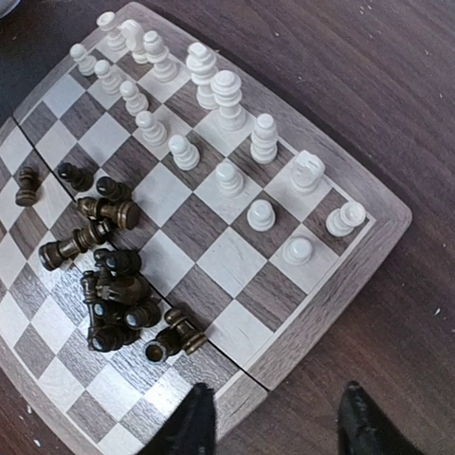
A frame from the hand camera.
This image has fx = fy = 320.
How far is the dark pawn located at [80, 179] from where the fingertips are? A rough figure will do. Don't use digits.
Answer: seven inches
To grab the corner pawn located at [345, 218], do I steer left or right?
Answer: right
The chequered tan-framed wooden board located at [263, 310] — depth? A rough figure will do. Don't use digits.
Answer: seven inches
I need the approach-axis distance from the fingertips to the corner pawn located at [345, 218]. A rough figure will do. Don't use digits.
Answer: three inches
